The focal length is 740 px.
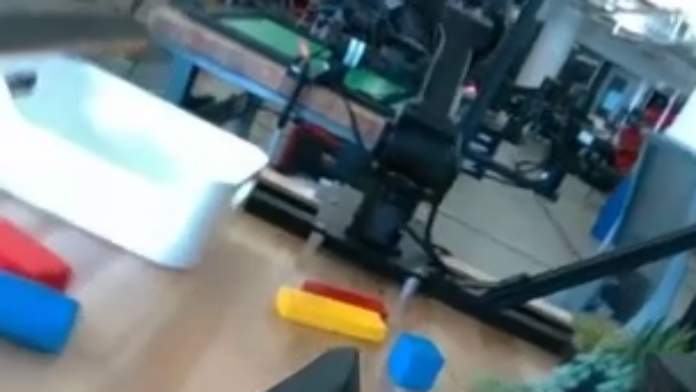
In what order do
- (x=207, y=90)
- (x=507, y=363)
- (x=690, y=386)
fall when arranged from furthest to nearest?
(x=207, y=90)
(x=507, y=363)
(x=690, y=386)

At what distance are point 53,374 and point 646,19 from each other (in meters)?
4.211

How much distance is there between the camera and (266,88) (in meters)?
1.913

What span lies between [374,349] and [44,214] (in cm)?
26.8

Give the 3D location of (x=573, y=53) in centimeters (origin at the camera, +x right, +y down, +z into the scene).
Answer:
(126.9, -79.6, 410.5)

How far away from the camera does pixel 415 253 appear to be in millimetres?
806

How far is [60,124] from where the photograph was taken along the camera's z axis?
69.9 cm

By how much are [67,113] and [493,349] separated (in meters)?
0.449

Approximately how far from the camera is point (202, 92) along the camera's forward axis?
2.258 m

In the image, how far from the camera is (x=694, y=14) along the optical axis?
409.8cm

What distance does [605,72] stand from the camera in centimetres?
407.2

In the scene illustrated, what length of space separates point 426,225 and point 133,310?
37.4cm

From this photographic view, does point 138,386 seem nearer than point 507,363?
Yes

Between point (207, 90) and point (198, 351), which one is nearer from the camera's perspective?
point (198, 351)

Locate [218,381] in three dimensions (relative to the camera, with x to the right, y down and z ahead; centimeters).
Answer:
(-7.9, 11.5, 46.6)

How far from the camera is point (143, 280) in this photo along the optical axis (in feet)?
1.789

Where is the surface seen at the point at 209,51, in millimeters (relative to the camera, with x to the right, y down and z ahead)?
(-327, -345, 1891)

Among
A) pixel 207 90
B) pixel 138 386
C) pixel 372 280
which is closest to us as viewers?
pixel 138 386

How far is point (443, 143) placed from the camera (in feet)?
2.406

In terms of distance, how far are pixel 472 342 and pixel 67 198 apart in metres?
0.377

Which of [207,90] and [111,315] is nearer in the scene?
[111,315]

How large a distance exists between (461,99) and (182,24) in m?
1.267

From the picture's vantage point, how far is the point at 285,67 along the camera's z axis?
191.4 centimetres
